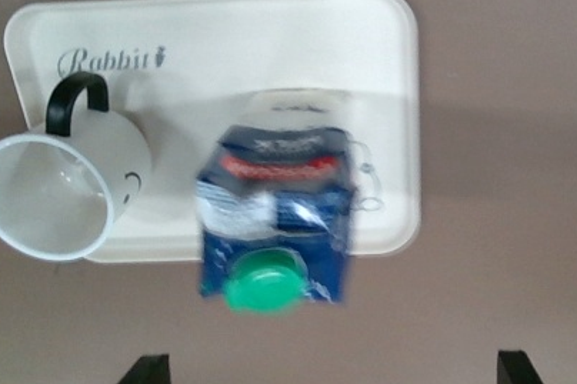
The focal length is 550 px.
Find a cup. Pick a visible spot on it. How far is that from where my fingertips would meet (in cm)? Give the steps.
Where the fingertips would meet: at (333, 360), depth ≈ 16.4 cm
Cup: at (54, 186), depth ≈ 43.8 cm
Forward = object depth - fingertip depth = 43.8 - 16.4 = 27.4 cm
Right of the fingertips ≈ -24.1 cm
Down from the fingertips ≈ -3.8 cm
Distance = sqrt(forward^2 + right^2 + down^2) = sqrt(27.4^2 + (-24.1)^2 + (-3.8)^2) = 36.7 cm
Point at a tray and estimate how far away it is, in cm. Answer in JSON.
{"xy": [182, 63], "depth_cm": 42.6}
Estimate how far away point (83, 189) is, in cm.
45.1
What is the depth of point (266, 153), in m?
0.377
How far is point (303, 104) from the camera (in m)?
0.435
